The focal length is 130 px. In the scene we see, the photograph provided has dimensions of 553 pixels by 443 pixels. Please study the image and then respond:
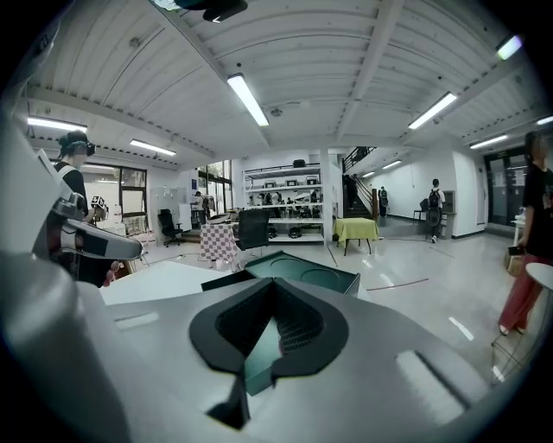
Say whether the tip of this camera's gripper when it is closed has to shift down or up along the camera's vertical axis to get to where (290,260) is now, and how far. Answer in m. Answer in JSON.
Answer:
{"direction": "down", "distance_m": 0.073}

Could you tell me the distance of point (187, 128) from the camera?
2.342 meters

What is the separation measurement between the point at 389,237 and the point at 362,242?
38.77 inches

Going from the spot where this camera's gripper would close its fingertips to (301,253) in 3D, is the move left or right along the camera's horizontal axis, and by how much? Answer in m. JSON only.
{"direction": "right", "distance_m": 0.613}

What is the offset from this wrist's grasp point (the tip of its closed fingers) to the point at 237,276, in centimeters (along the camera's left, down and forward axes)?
(8.7, 10.2, 20.1)

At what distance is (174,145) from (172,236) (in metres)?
2.811

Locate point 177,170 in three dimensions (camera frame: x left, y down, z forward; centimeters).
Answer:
(388.7, -181.0, 436.5)

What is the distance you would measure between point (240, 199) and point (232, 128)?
3502 millimetres

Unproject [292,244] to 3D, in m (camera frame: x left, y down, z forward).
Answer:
(-0.483, 0.750, 3.330)

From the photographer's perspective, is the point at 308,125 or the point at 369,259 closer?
the point at 369,259

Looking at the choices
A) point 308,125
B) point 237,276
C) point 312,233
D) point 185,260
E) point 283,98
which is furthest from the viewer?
point 312,233

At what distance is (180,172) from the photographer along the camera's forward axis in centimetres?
449.5

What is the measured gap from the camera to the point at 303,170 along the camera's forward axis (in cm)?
304.4

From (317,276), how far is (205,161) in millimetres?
5005

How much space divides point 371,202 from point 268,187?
4615 millimetres

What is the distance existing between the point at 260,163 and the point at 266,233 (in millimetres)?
4613

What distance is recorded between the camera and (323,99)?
5.866 feet

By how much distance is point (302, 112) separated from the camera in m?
2.238

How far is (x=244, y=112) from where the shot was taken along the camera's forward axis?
1909 millimetres

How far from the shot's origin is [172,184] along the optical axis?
13.701ft

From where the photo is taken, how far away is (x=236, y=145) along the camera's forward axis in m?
3.659

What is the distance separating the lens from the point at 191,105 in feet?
5.545

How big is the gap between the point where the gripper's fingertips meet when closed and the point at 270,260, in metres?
0.262

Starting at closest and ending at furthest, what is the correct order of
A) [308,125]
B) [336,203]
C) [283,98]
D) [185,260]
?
[283,98] → [185,260] → [308,125] → [336,203]

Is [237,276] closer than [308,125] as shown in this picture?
Yes

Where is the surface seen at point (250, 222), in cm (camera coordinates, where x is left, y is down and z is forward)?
(35.4, 10.3, 189.3)

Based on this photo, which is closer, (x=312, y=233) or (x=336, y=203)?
(x=312, y=233)
